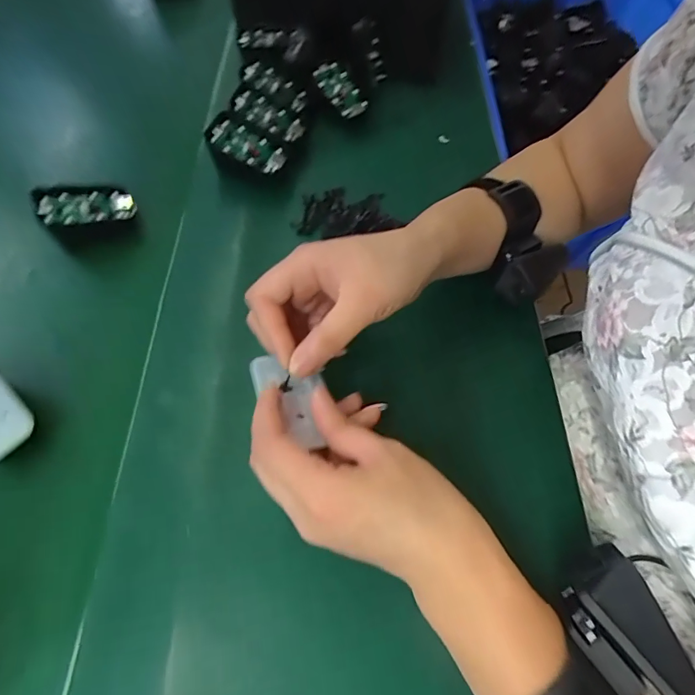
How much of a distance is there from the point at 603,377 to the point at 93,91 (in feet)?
4.30

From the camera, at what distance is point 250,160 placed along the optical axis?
0.38 meters

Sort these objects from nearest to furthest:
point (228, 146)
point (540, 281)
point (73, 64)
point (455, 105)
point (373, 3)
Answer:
point (540, 281), point (228, 146), point (455, 105), point (373, 3), point (73, 64)

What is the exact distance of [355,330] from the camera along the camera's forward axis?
0.25 m

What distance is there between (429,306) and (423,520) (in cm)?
15.5

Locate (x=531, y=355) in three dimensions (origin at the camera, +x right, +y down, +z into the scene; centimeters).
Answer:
(13.3, 0.6, 30.9)

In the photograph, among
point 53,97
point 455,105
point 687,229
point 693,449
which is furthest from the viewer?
point 53,97

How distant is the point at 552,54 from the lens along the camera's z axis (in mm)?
686

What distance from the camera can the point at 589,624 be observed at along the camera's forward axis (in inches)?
7.67

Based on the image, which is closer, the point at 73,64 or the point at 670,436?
the point at 670,436

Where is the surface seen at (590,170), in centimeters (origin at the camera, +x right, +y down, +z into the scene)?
(18.1, -13.2, 32.1)

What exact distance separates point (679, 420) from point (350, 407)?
6.55 inches

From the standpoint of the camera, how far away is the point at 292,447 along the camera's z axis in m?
0.21

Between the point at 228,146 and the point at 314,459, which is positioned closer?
the point at 314,459

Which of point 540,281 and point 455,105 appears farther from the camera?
point 455,105

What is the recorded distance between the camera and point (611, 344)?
0.747 feet

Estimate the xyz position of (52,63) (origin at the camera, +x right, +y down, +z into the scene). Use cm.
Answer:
(-67.1, -64.7, 99.3)

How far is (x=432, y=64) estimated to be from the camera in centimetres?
53.5

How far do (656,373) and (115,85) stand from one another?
1.27m

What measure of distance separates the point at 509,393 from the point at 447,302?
8.0cm

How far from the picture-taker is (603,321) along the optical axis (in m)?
0.24

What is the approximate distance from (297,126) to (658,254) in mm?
328

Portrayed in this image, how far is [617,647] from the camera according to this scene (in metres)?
0.19
